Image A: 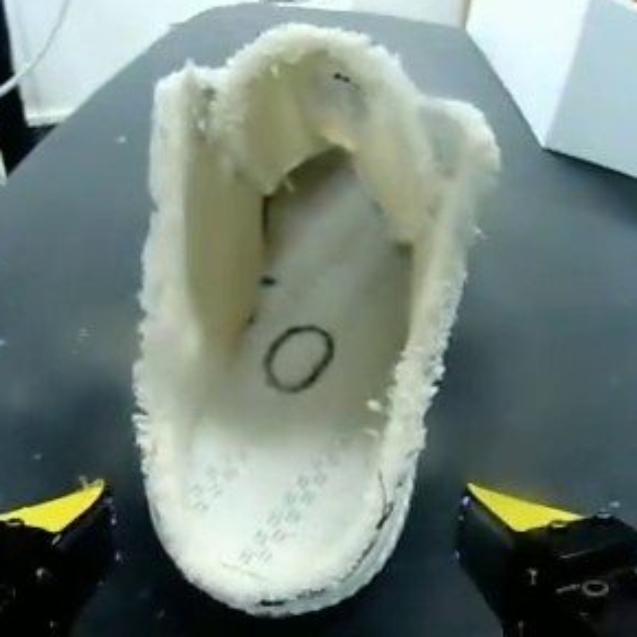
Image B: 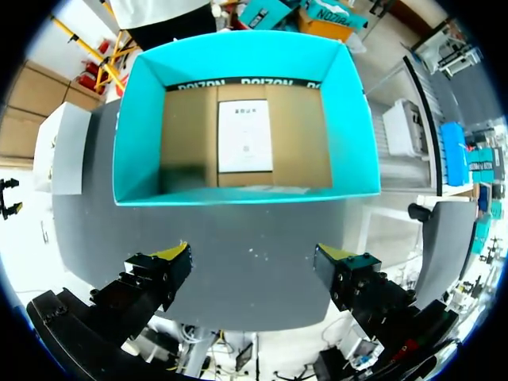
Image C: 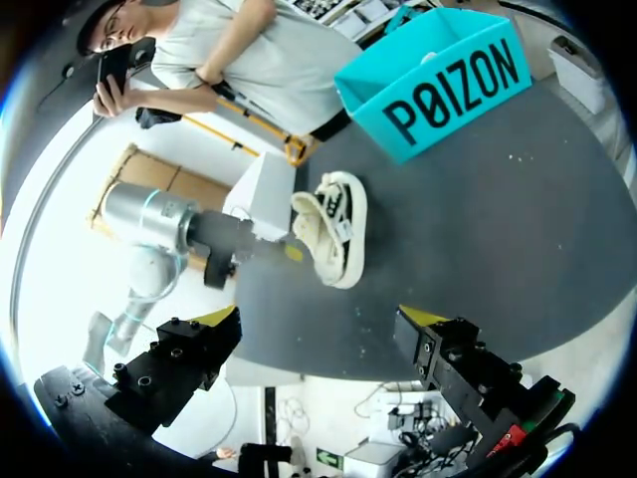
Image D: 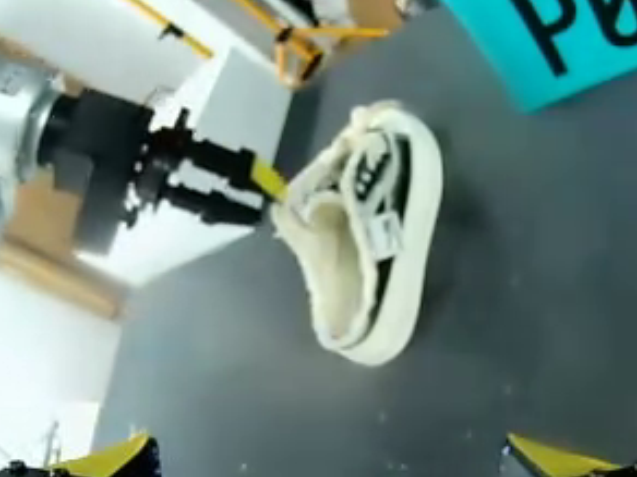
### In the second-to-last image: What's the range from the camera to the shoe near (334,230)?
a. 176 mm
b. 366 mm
b

